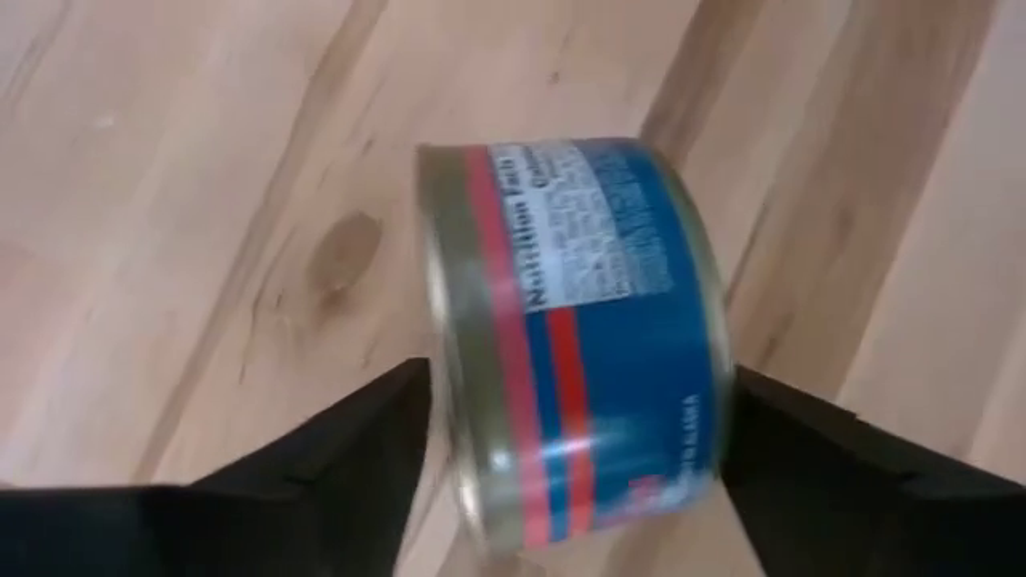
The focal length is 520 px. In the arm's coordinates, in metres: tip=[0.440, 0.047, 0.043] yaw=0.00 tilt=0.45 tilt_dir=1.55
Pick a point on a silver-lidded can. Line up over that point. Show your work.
Silver-lidded can: at (585, 367)
Where the gripper would land: (572, 376)
Error right in the image ≈ -0.002 m
Error up in the image ≈ 0.003 m
Image right, in the arm's axes = (cos(yaw), sin(yaw)) = (cos(0.00), sin(0.00)) = (1.000, 0.000)
Image up, in the arm's axes = (-sin(yaw), cos(yaw)) = (0.000, 1.000)
Move = error right * image right + error up * image up = -0.002 * (1.000, 0.000) + 0.003 * (0.000, 1.000) = (-0.002, 0.003) m
Goal = tip + move = (0.440, 0.047) + (-0.002, 0.003) = (0.438, 0.050) m
Length of the move = sqrt((-0.002)^2 + 0.003^2) = 0.004 m
Already lined up (within 0.02 m)? 0.004 < 0.02, so yes
